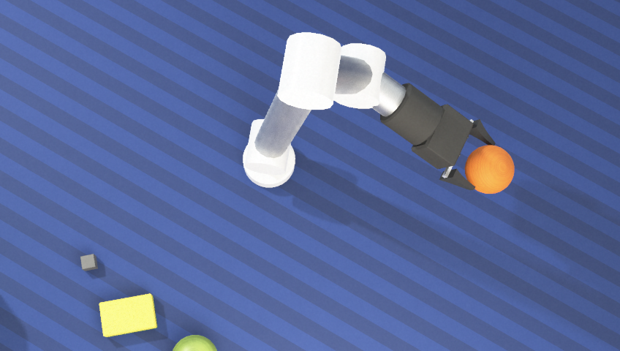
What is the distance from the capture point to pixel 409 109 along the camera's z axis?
1.319 meters

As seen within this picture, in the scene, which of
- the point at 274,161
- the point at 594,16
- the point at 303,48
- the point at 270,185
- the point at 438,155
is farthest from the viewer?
the point at 594,16

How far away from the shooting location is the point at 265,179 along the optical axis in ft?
5.095

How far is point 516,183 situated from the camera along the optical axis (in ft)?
5.266

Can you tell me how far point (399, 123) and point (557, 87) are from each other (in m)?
0.475

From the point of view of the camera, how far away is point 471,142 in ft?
5.318

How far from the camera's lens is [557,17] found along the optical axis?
1690mm

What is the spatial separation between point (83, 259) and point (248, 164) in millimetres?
337

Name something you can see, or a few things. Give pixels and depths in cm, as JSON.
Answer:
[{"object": "sponge", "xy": [128, 315], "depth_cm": 149.3}]

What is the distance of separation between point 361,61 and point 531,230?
52.3cm

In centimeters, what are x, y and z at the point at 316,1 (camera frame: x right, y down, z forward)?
(1.2, -33.7, 168.0)

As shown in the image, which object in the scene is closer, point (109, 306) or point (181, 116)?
point (109, 306)

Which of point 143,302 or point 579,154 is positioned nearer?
point 143,302

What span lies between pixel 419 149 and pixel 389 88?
0.113 meters

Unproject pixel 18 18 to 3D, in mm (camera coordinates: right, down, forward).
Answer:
(-553, -298, 1648)

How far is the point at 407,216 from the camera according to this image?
158.2cm

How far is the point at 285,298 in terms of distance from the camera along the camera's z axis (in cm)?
153.7

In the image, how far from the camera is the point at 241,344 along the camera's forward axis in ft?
4.970
